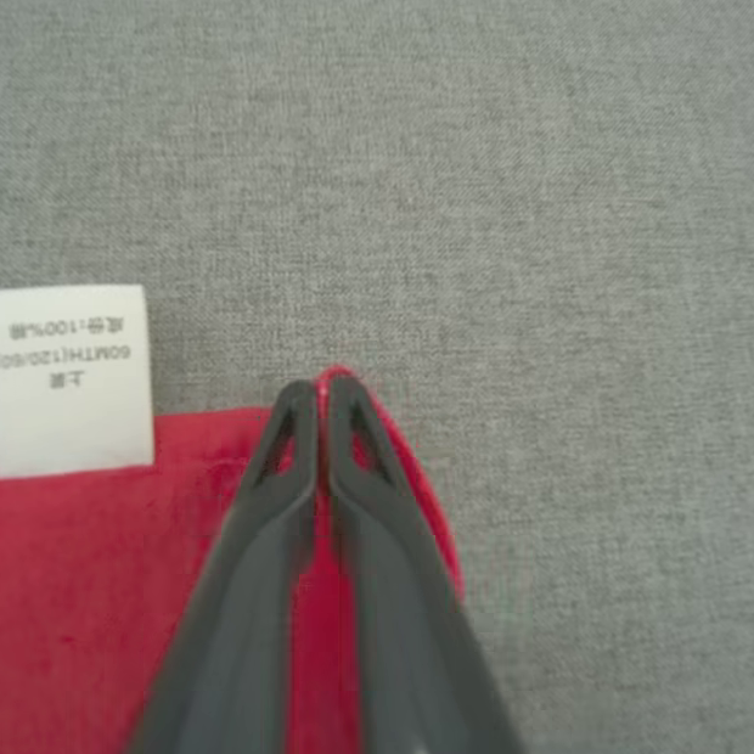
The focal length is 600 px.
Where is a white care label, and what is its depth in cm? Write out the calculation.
Position in the image: (69, 388)
Endpoints: (63, 287), (73, 470)
Span in the image = sqrt((73 - 63)**2 + (470 - 287)**2) = 183 px
Actual span ~ 3.2 cm
Distance = focal length * actual span / span in the image = 600 * 3.2 / 183 = 10.5 cm
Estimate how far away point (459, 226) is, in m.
0.13
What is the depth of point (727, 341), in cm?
13.4
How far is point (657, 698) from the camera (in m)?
0.11
